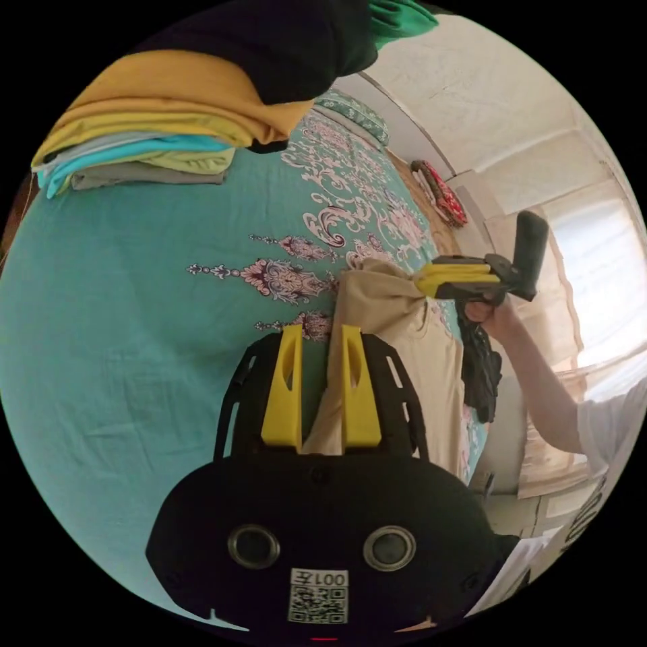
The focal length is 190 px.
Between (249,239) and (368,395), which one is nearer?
(368,395)

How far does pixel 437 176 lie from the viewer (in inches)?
46.85

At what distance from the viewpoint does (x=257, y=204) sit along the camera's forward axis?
0.237 metres

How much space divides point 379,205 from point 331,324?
0.469 metres

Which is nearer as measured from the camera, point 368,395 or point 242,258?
point 368,395

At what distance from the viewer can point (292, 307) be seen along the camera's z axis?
0.740 feet

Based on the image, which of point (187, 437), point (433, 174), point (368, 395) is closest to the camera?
point (368, 395)

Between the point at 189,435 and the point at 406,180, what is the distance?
62.73 inches

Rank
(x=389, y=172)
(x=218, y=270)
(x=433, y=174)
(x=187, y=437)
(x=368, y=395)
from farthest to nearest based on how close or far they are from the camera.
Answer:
(x=433, y=174)
(x=389, y=172)
(x=218, y=270)
(x=187, y=437)
(x=368, y=395)

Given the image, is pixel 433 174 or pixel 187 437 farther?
pixel 433 174

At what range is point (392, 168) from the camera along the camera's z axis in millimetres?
869

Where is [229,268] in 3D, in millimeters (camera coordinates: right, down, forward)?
(-108, -68, 191)

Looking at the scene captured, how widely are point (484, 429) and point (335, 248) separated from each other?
998 mm

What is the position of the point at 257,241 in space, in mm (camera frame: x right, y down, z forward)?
(-88, -113, 222)

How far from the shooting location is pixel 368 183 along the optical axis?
51.0 centimetres

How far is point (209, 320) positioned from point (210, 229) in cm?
11.7

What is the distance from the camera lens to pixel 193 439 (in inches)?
4.92

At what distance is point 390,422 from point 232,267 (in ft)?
0.693

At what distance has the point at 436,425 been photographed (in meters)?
0.350

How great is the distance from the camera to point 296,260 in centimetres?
25.1

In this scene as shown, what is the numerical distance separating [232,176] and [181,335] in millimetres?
261

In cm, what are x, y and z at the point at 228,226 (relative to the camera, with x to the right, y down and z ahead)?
(-12.4, -13.0, 20.2)

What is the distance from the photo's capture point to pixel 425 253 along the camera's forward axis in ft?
2.052
